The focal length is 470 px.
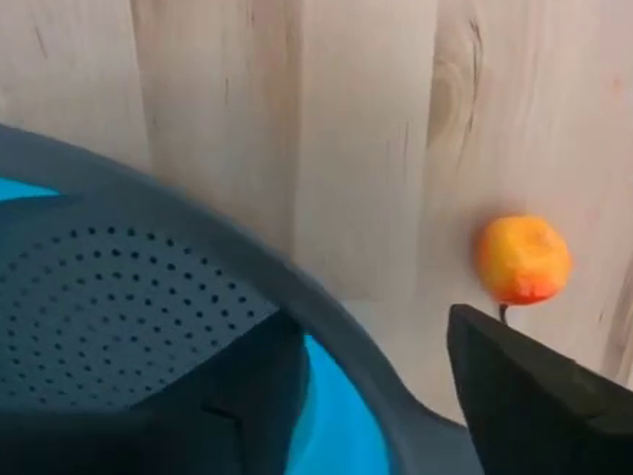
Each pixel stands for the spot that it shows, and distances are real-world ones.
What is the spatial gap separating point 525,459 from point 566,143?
0.120 metres

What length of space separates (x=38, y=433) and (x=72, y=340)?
15.4cm

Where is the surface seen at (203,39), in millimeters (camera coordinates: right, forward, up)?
(-34, 144, 60)

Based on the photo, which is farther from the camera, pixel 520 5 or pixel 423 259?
pixel 423 259

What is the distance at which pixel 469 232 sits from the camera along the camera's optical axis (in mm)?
166

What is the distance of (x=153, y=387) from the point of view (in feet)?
0.590

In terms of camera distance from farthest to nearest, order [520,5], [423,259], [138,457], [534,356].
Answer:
[423,259]
[520,5]
[534,356]
[138,457]

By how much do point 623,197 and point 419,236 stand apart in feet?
0.246

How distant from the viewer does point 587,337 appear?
18.2 cm

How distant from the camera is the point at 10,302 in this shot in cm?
16.5

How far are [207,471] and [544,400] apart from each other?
46 millimetres

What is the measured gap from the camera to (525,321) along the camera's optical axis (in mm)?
179

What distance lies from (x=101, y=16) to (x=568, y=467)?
0.159 metres

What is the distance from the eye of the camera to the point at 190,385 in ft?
0.219

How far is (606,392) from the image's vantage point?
0.205ft

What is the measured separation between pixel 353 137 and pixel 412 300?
0.066 metres

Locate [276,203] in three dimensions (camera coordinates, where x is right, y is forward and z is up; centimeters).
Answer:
(-1.3, 16.2, 1.2)

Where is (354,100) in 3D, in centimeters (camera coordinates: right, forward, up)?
(1.2, 15.0, 4.4)

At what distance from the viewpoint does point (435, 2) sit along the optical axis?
0.456ft

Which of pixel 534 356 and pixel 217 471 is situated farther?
pixel 534 356

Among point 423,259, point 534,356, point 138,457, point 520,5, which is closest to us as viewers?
point 138,457

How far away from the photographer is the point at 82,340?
0.564ft

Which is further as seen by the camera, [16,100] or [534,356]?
[16,100]
